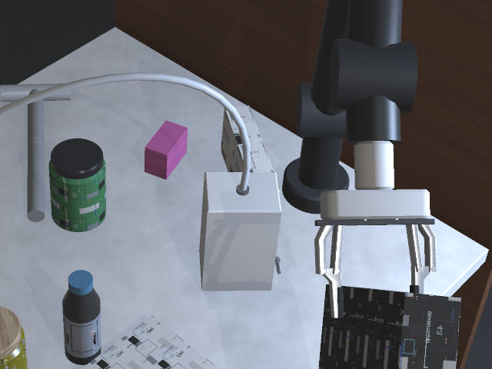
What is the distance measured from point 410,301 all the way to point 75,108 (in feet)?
3.018

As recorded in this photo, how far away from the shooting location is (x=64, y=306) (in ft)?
4.735

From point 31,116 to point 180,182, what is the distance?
0.260m

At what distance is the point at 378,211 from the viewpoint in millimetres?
1208

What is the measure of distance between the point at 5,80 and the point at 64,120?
45.85 inches

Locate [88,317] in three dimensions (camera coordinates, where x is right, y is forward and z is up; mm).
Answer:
(-195, 1443, -165)

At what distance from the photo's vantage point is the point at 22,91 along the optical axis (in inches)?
73.01

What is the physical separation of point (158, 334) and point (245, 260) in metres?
0.155

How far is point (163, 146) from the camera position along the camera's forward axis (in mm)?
1745

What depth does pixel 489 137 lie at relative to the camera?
1614 mm

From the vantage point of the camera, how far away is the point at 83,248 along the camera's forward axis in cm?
165.1

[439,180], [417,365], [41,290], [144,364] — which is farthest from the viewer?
[439,180]

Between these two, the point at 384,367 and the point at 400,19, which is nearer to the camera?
the point at 384,367

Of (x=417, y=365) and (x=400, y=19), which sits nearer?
(x=417, y=365)

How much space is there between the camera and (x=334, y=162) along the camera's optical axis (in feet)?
5.572

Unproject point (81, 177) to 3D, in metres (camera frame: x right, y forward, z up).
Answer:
(-0.225, 1.597, 0.010)

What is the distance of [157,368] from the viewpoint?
148.0 cm
